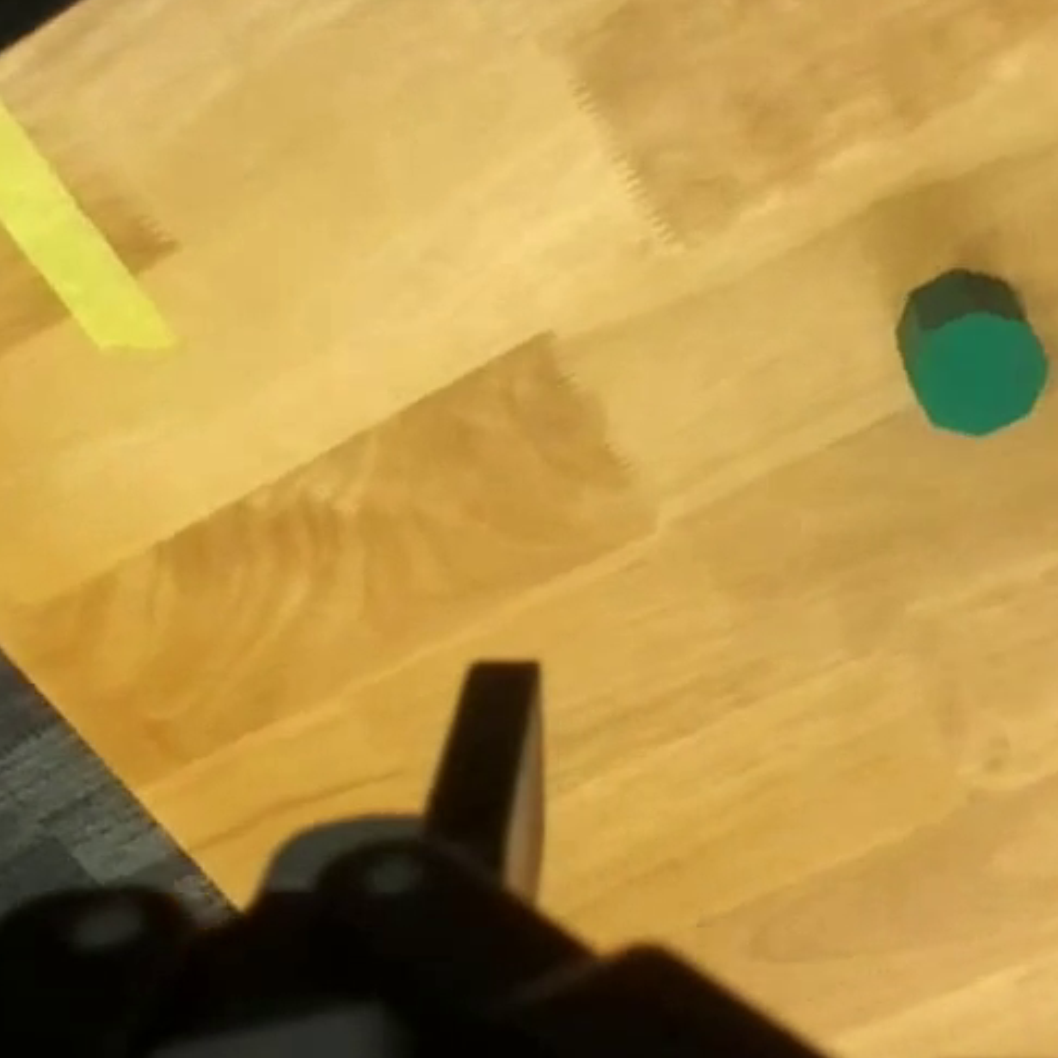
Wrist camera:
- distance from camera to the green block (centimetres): 45.2
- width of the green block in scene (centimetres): 3.7
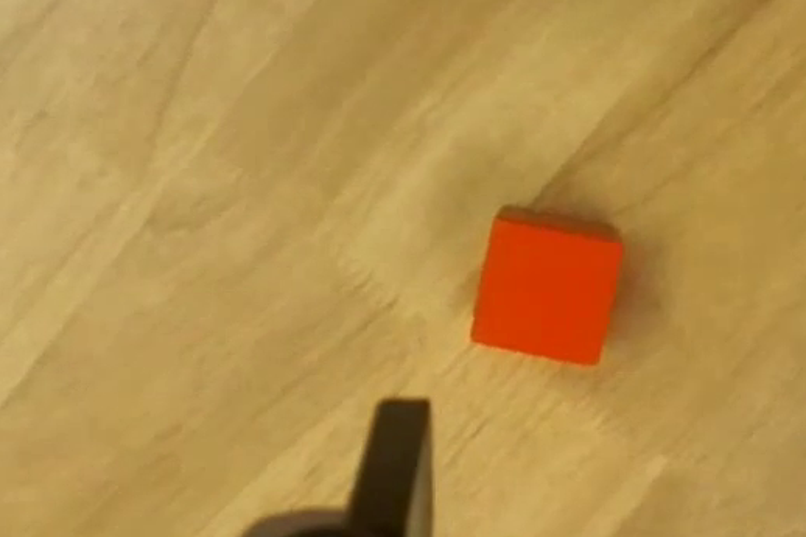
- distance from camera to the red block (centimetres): 27.9
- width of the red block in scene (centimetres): 3.4
